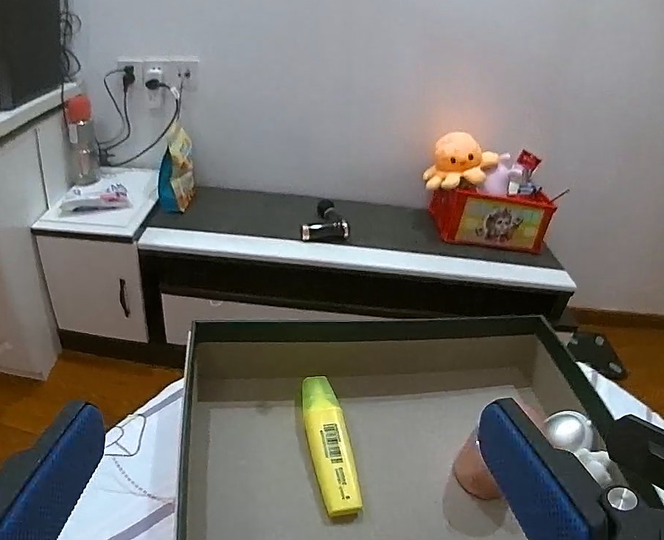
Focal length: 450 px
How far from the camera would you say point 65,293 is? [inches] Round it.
42 in, roughly.
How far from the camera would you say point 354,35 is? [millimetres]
1117 mm or so.
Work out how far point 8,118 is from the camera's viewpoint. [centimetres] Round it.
Close to 78 cm.
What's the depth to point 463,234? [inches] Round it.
Around 48 in.
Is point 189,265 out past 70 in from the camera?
No.
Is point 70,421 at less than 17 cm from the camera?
Yes.
